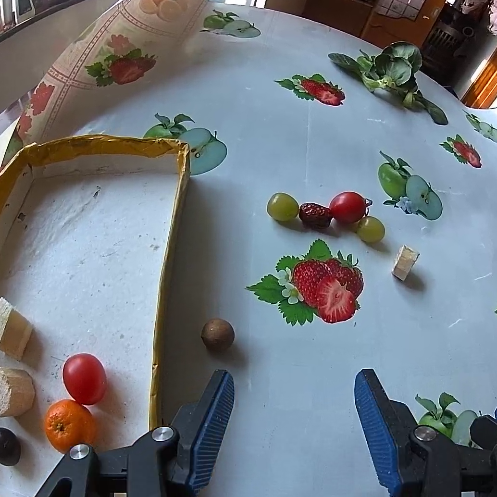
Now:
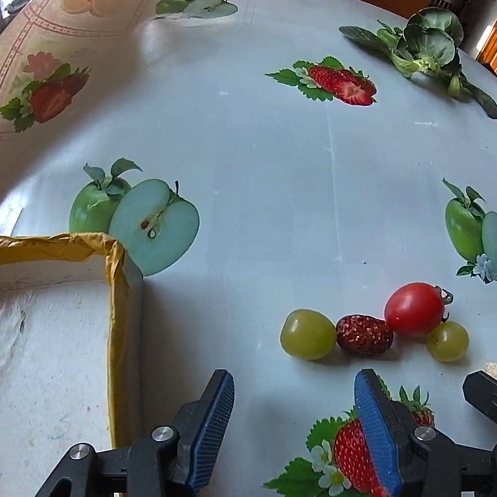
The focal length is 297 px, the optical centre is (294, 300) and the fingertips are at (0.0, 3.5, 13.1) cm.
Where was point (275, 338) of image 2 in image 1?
[264, 211]
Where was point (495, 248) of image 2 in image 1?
[416, 196]
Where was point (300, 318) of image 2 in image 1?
[279, 197]
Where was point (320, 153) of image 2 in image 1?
[302, 127]
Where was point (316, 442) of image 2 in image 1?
[282, 267]
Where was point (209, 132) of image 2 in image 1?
[237, 108]
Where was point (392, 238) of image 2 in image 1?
[339, 176]
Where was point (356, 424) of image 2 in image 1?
[308, 263]
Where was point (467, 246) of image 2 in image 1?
[393, 190]
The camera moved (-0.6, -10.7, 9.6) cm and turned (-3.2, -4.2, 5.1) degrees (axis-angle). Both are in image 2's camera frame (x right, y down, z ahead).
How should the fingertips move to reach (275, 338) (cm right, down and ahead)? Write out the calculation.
Match in image 1: (264, 211)
Lens distortion: small
With the camera's turn undone = (264, 211) rotated by (3.2, 4.2, -5.1) degrees = (277, 195)
Shift in y = 195 - 338 = -143 px
Pixels from centre = 195 - 300 = -105 px
Depth = (focal length * move down - pixels from centre * move ahead) / shift = (297 * (-10.7) - (-105) * 9.6) / (-143) = (-3177.9 - (-1008)) / (-143) = -2169.9 / (-143) = 15.2 cm
Right of the camera = (x - centre x) * depth / focal length = (275 - 294) * 15.2 / 297 = -1.0 cm
Down from the camera = (y - centre y) * depth / focal length = (338 - 300) * 15.2 / 297 = 1.9 cm
From the fingertips = (right, down, depth) - fingertips = (-1.0, 1.9, 15.2) - (0.0, 3.5, 13.1) = (-1.0, -1.6, 2.1) cm
Between the fingers? no
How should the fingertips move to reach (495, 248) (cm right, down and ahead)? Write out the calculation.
Match in image 1: (416, 196)
Lens distortion: too large to triangulate
Depth by eye ~ 18.8 cm
Right of the camera ~ 15.5 cm
Down from the camera ~ -4.0 cm
From the fingertips = (right, down, depth) - fingertips = (15.5, -4.0, 18.8) - (0.0, 3.5, 13.1) = (15.5, -7.5, 5.7) cm
Between the fingers? no
